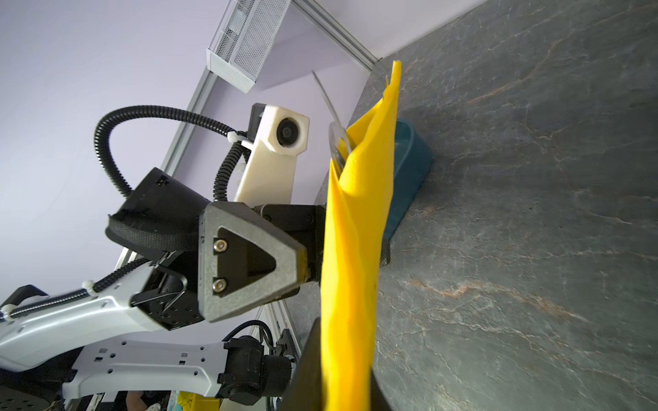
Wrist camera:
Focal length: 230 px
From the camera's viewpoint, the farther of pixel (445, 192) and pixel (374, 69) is pixel (374, 69).
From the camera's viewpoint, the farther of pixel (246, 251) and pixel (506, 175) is pixel (506, 175).
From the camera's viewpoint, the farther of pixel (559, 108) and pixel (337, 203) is pixel (559, 108).
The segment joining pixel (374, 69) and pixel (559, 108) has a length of fifty-four centimetres.
